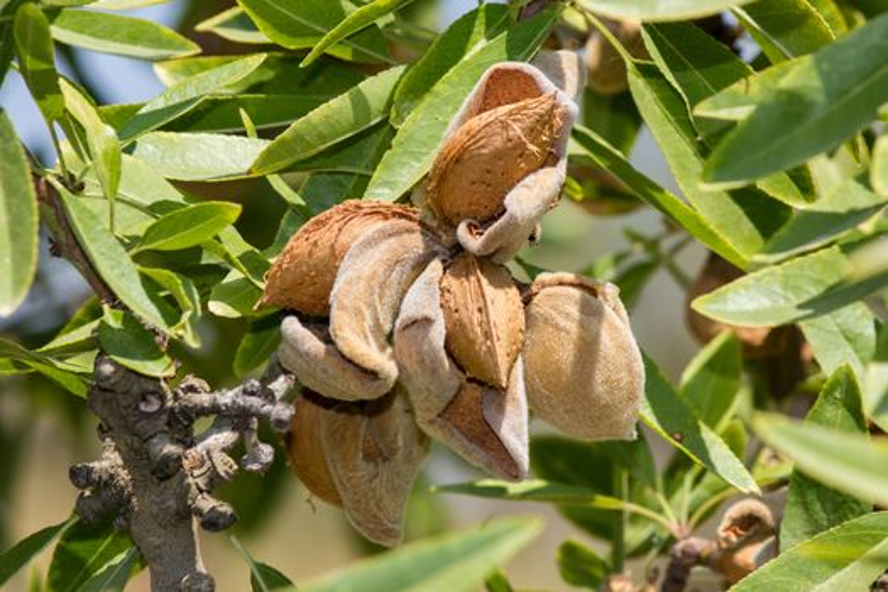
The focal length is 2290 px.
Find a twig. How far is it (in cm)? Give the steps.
Pixel: (68, 237)
Endpoints: (34, 176), (105, 301)
Size in the image = √((105 - 34)² + (301 - 176)²) = 144 px
Physical size ≈ 3.0 cm
Distance from the camera = focal length × physical size / size in the image = 2290 × 3.0 / 144 = 47.7 cm
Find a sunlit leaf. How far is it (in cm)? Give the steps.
Pixel: (809, 491)
Endpoints: (805, 540), (849, 367)
Size in the image = √((849 - 805)² + (540 - 367)²) = 179 px
Physical size ≈ 4.1 cm
Distance from the camera = focal length × physical size / size in the image = 2290 × 4.1 / 179 = 52.5 cm
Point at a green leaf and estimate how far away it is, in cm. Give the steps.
Pixel: (689, 166)
Endpoints: (630, 68), (760, 249)
Size in the image = √((760 - 630)² + (249 - 68)²) = 223 px
Physical size ≈ 5.0 cm
Distance from the camera = focal length × physical size / size in the image = 2290 × 5.0 / 223 = 51.3 cm
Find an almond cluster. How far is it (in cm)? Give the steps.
Pixel: (449, 313)
Endpoints: (350, 520), (574, 60)
Size in the image = √((574 - 350)² + (520 - 60)²) = 512 px
Physical size ≈ 10.8 cm
Distance from the camera = focal length × physical size / size in the image = 2290 × 10.8 / 512 = 48.3 cm
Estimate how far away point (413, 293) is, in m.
0.475
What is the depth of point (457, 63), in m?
0.528
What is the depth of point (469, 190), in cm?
48.2
